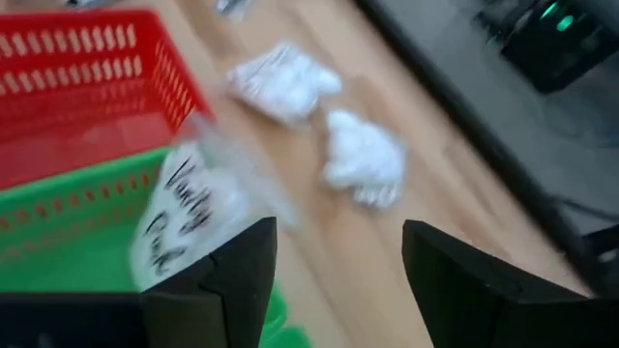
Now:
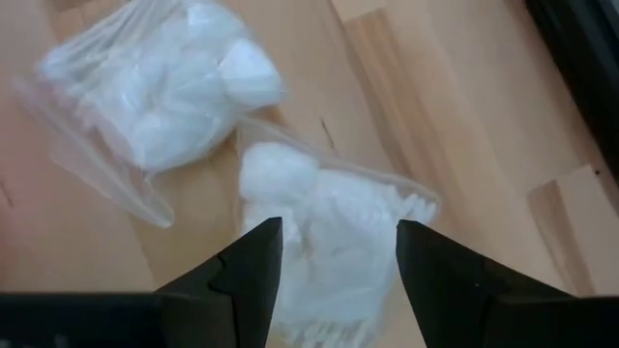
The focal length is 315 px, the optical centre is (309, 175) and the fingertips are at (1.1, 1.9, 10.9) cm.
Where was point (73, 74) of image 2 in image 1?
[257, 73]
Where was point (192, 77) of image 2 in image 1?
[309, 79]
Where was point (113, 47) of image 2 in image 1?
[275, 64]
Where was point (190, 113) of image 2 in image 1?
[308, 91]
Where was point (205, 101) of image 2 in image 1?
[313, 88]
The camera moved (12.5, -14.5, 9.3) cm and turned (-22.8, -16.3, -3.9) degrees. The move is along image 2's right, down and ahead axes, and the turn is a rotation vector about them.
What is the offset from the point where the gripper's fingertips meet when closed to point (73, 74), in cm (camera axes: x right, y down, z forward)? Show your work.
Match in image 1: (257, 73)
Lens distortion: small
Without the rotation = (257, 73) rotated by (22.8, 16.3, 3.9) degrees = (361, -97)
Parallax in x = 361 − 73 = 288 px
Pixels from centre = 361 − 309 = 52 px
Depth = (focal length × move right − pixels from centre × move ahead) ÷ parallax = (315 × 12.5 − 52 × 9.3) ÷ 288 = (3937.5 − 483.6) ÷ 288 = 3453.9 ÷ 288 = 12.0 cm
Right of the camera = (x − centre x) × depth ÷ focal length = (73 − 309) × 12.0 ÷ 315 = -9.0 cm
Down from the camera = (y − centre y) × depth ÷ focal length = (74 − 175) × 12.0 ÷ 315 = -3.8 cm
From the fingertips = (right, down, depth) − fingertips = (-9.0, -3.8, 12.0) − (1.1, 1.9, 10.9) = (-10.1, -5.7, 1.1) cm
Between the fingers? no
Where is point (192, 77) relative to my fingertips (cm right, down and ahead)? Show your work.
Match in image 1: (309, 79)
Lens distortion: small
Without the rotation = (309, 79) rotated by (22.8, 16.3, 3.9) degrees = (428, -94)
Parallax in x = 428 − 192 = 236 px
Pixels from centre = 428 − 309 = 119 px
Depth = (focal length × move right − pixels from centre × move ahead) ÷ parallax = (315 × 12.5 − 119 × 9.3) ÷ 236 = (3937.5 − 1106.7) ÷ 236 = 2830.8 ÷ 236 = 12.0 cm
Right of the camera = (x − centre x) × depth ÷ focal length = (192 − 309) × 12.0 ÷ 315 = -4.5 cm
Down from the camera = (y − centre y) × depth ÷ focal length = (77 − 175) × 12.0 ÷ 315 = -3.7 cm
From the fingertips = (right, down, depth) − fingertips = (-4.5, -3.7, 12.0) − (1.1, 1.9, 10.9) = (-5.6, -5.6, 1.1) cm
Between the fingers? no
